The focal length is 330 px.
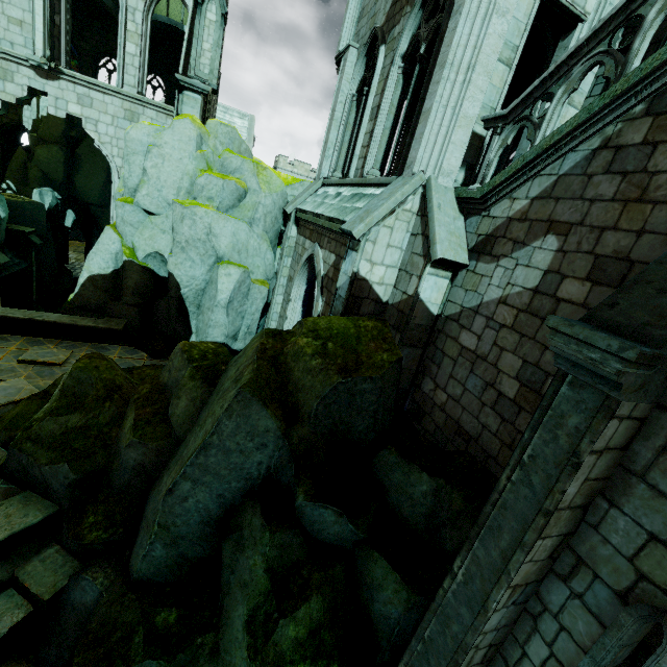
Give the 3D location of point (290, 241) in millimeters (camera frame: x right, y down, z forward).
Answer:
(-1689, -3602, 13023)

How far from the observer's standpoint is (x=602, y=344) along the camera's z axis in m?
2.46

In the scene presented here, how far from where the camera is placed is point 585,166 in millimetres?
4613

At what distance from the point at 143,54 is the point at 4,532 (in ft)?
60.6

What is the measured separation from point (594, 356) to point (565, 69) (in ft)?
16.3

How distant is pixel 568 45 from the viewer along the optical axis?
6.77 metres

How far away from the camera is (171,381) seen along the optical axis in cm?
673

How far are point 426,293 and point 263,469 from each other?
439 cm

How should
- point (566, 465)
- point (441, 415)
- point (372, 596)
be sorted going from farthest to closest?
point (441, 415), point (372, 596), point (566, 465)

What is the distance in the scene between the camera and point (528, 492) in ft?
10.4

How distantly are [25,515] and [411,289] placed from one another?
8155 mm

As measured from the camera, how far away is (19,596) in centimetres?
518

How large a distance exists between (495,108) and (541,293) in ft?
13.5

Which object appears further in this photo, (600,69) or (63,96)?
(63,96)

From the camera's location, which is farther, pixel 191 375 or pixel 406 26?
pixel 406 26

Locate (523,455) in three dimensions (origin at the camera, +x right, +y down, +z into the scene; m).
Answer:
(1.86, 1.20, 3.27)

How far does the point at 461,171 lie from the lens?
681 cm

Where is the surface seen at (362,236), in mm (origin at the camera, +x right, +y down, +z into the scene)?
(580, -1971, 6746)

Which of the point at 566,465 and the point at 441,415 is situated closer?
the point at 566,465

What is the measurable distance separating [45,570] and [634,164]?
10308 millimetres

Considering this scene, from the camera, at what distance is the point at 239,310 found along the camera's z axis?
12.4 meters

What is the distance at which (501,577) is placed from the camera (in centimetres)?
328

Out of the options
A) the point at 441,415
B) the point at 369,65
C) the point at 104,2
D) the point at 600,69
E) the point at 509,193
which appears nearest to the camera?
the point at 509,193
